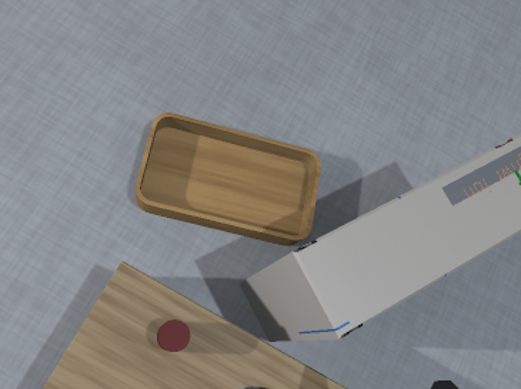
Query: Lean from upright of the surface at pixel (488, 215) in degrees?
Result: 90
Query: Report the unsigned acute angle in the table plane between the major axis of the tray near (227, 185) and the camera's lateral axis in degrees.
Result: 10
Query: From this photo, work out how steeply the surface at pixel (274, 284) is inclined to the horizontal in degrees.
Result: 90
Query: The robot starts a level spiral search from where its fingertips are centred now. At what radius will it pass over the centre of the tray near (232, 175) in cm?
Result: 7.7
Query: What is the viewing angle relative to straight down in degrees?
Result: 22
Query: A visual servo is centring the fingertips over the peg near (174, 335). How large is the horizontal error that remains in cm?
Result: 1.4
